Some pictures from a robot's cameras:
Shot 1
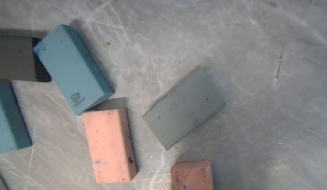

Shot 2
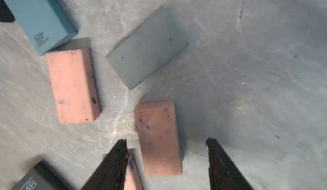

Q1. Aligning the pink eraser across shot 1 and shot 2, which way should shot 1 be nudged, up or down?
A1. up

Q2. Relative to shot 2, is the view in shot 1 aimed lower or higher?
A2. higher

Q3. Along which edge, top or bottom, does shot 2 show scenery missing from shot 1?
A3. bottom

